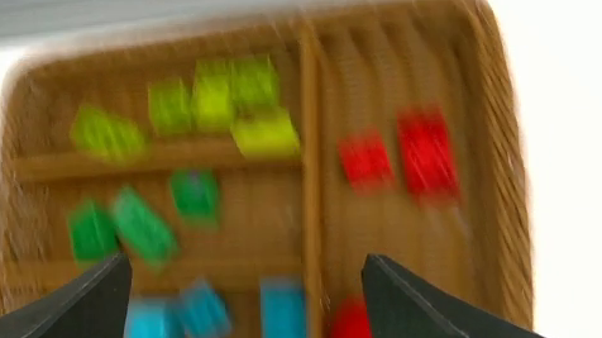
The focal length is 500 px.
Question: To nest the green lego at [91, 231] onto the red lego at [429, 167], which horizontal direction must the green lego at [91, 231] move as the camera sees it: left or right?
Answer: right

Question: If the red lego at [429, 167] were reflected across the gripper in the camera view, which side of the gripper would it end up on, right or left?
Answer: left

